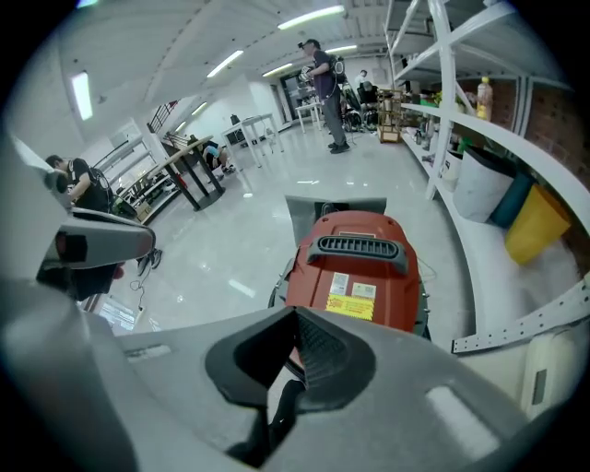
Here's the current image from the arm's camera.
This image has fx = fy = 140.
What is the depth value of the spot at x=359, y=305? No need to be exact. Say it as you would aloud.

fifteen centimetres

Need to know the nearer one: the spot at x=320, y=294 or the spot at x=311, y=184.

the spot at x=320, y=294

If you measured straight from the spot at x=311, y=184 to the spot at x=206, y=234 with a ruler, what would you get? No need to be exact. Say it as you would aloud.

one hundred nine centimetres

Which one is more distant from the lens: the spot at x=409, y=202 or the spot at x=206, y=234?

the spot at x=206, y=234

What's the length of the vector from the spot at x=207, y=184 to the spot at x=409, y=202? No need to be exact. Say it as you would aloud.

three hundred seven centimetres

